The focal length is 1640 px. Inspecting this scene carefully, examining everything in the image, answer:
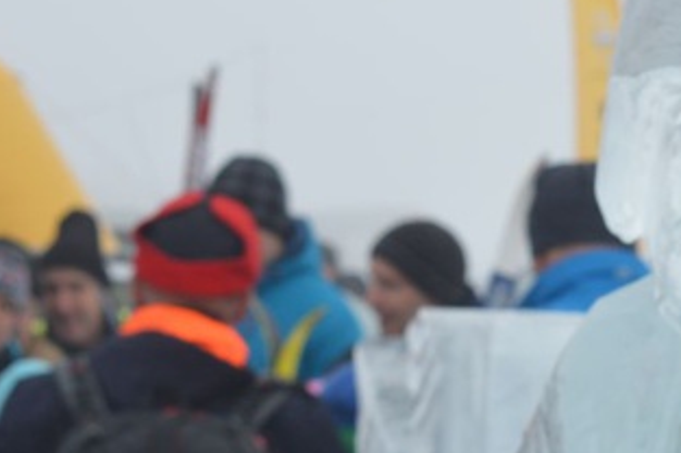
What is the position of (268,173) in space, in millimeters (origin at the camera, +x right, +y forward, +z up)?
(-188, 4377, 142)

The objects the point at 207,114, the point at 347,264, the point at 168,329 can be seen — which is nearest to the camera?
the point at 168,329

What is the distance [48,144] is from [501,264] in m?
3.75

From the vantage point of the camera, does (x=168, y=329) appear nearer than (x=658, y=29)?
No

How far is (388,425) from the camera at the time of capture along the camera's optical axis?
2.14 meters

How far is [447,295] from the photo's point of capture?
3.74 m

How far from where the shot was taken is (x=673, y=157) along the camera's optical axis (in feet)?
4.55

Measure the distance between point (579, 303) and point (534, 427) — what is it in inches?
53.0

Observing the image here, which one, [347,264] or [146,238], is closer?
[146,238]

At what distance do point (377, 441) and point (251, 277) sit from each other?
0.94 meters

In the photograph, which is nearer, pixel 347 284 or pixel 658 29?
pixel 658 29

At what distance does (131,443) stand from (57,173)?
7280mm

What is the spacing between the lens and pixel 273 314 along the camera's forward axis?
4248mm

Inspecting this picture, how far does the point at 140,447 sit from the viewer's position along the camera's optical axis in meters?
2.56

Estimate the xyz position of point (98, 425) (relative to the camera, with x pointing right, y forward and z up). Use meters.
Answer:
(-0.37, 2.62, -0.31)

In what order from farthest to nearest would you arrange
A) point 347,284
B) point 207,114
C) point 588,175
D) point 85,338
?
point 347,284
point 207,114
point 85,338
point 588,175

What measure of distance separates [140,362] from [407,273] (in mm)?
1042

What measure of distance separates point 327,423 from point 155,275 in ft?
1.35

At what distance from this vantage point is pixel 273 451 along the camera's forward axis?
282cm

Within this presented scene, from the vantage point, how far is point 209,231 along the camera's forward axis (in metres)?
3.02

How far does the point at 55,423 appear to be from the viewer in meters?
2.82

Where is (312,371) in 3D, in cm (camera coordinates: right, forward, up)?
(-7, 417, -36)

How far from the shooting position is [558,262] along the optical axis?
10.0 feet
